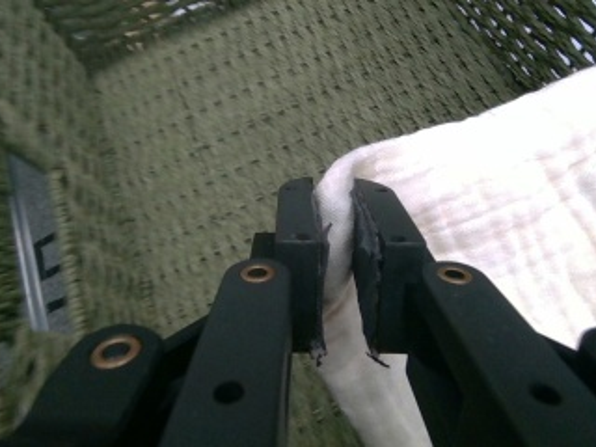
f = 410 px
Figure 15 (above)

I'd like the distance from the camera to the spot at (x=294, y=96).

About 26.5 cm from the camera.

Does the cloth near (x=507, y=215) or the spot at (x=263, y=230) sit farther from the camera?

I think the spot at (x=263, y=230).

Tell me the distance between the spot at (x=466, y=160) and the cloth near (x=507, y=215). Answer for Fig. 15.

About 2.2 cm, straight-line.

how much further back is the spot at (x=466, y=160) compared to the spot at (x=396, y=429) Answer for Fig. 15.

Estimated 3.0 cm.

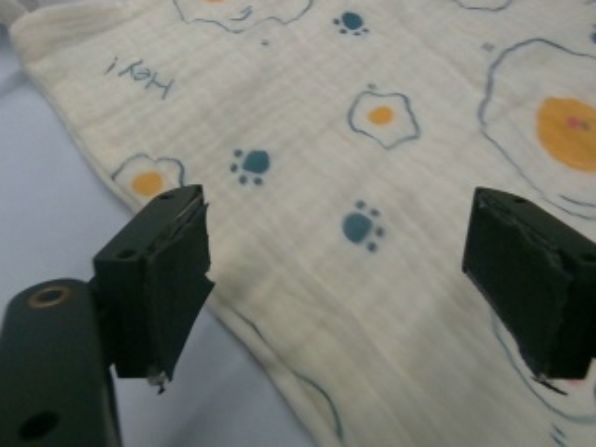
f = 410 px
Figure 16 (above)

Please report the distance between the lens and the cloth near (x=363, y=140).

Around 15.6 cm.

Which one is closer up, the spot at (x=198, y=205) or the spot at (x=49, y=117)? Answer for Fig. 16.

That's the spot at (x=198, y=205).

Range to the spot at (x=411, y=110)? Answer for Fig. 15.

Depth: 24.8 cm.

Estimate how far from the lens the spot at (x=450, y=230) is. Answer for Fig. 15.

It's about 12.1 cm away.

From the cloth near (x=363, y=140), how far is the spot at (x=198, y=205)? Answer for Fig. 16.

I'd say 8.1 cm.

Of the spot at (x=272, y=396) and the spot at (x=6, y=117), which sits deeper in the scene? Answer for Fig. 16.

Farther: the spot at (x=6, y=117)

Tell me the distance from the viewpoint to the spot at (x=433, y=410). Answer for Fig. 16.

Somewhere near 11.5 cm.

